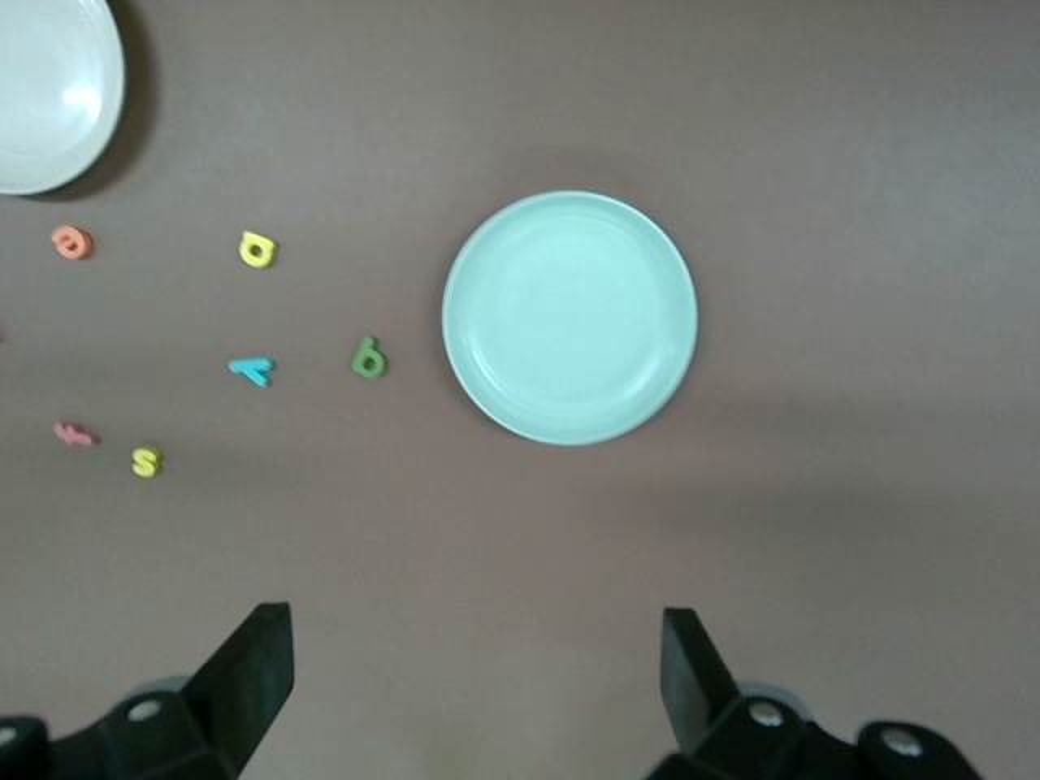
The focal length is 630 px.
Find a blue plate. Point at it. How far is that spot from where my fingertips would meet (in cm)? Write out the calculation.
Where the fingertips would meet: at (482, 621), depth ≈ 16.4 cm
Blue plate: at (572, 304), depth ≈ 51.1 cm
Ahead = object depth - fingertip depth = 51.1 - 16.4 = 34.7 cm
Right of the fingertips ≈ 5.0 cm
Down from the fingertips ≈ -13.1 cm
Distance = √(ahead² + right² + down²) = √(34.7² + 5.0² + (-13.1)²) = 37.4 cm
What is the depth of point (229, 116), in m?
0.50
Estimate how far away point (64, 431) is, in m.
0.55
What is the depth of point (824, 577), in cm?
55.6
